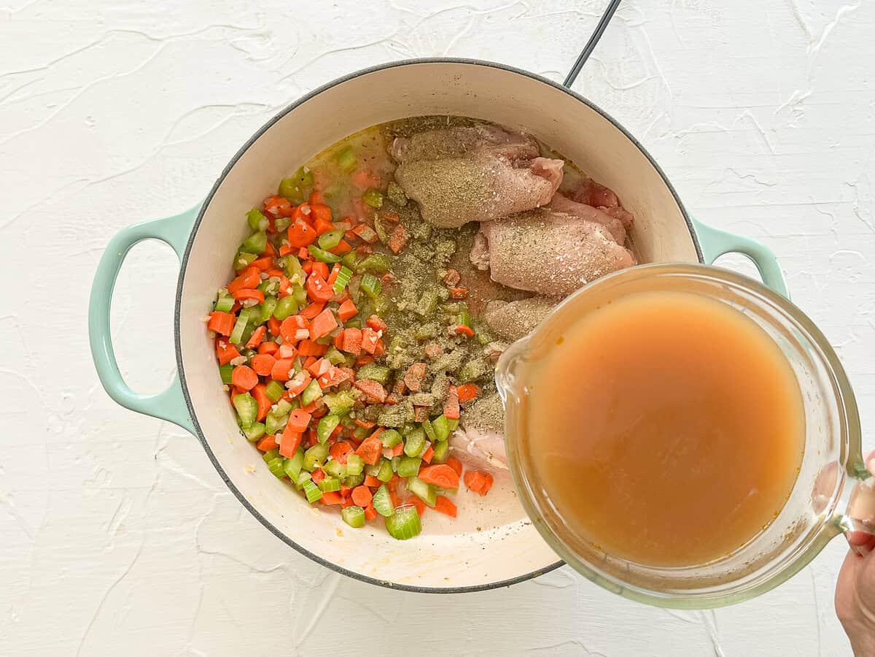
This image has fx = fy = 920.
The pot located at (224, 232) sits 55 cm from the camera.
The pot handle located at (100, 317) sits 49 cm from the camera.
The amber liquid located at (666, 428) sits 42 cm from the camera.
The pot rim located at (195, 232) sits 50 cm from the camera.
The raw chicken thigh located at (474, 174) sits 54 cm from the camera.
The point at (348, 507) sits 56 cm from the camera.
